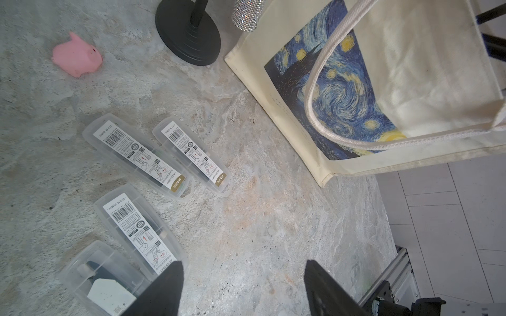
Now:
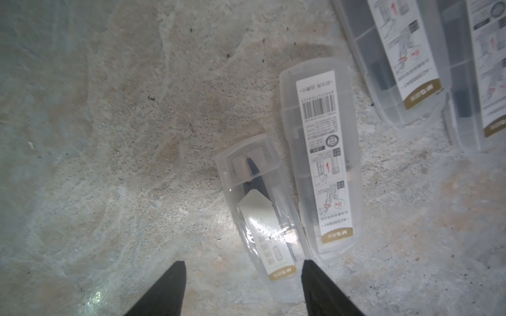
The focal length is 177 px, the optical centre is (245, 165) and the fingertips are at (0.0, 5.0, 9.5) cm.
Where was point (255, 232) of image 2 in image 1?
[110, 307]
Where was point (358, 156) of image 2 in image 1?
[164, 222]
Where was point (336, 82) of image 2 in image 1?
[128, 197]
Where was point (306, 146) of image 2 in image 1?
[125, 234]
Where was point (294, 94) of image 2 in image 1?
[104, 212]
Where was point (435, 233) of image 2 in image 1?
[236, 235]
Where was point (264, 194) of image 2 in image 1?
[107, 277]
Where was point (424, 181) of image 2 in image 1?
[213, 214]
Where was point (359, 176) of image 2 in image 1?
[170, 232]
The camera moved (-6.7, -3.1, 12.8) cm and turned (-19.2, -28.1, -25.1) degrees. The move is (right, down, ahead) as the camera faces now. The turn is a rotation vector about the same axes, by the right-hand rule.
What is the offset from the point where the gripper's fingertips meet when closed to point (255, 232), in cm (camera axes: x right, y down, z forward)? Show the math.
Same point in image 1: (110, 307)
Lens distortion: small
With the camera's turn undone = (110, 307) rotated by (19.2, 28.1, 25.1) degrees = (203, 179)
Disparity in y = 179 - 232 = -53 px
Pixels from centre = 179 - 165 = 14 px
Depth = (focal length × move down - pixels from centre × move ahead) / disparity = (177 × (-3.1) - 14 × 12.8) / (-53) = (-548.7 - 179.2) / (-53) = -727.9 / (-53) = 13.7 cm
Right of the camera ≈ 0.8 cm
Down from the camera ≈ 4.8 cm
From the fingertips = (right, down, depth) - fingertips = (0.8, 4.8, 13.7) - (0.0, 5.0, 9.5) = (0.8, -0.2, 4.2) cm
Between the fingers? no
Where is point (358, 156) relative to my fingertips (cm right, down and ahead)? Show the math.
Same point in image 1: (164, 222)
Lens distortion: small
With the camera's turn undone = (164, 222) rotated by (19.2, 28.1, 25.1) degrees = (253, 142)
Disparity in x = 253 - 358 = -105 px
Pixels from centre = 253 - 245 = 8 px
Depth = (focal length × move right - pixels from centre × move ahead) / disparity = (177 × (-6.7) - 8 × 12.8) / (-105) = (-1185.9 - 102.4) / (-105) = -1288.3 / (-105) = 12.3 cm
Right of the camera = (x - centre x) × depth / focal length = (358 - 245) × 12.3 / 177 = 7.9 cm
Down from the camera = (y - centre y) × depth / focal length = (156 - 165) × 12.3 / 177 = -0.6 cm
From the fingertips = (right, down, depth) - fingertips = (7.9, -0.6, 12.3) - (0.0, 5.0, 9.5) = (7.9, -5.6, 2.8) cm
Between the fingers? no
